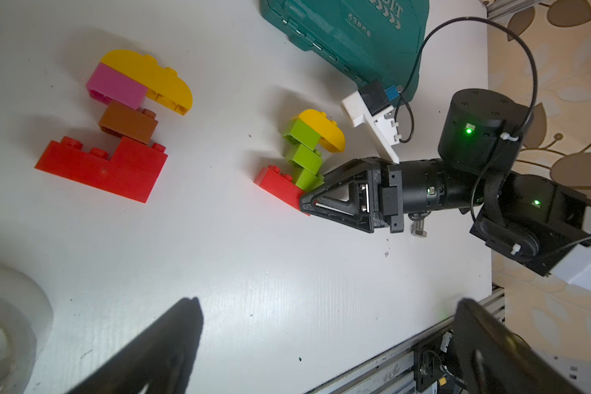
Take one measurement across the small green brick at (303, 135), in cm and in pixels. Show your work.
Physical size ≈ 3.6 cm
Opposite edges: (288, 127), (317, 143)
Size in pixels = √((317 − 288)² + (143 − 127)²) = 33 px
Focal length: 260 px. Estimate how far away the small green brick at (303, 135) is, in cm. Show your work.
Depth = focal length × physical size / size in pixels = 260 × 3.6 / 33 = 28.4 cm
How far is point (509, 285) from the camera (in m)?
0.69
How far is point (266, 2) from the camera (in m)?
0.28
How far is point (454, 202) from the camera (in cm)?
28.7
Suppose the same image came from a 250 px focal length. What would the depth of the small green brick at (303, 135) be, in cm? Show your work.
Depth = focal length × physical size / size in pixels = 250 × 3.6 / 33 = 27.3 cm
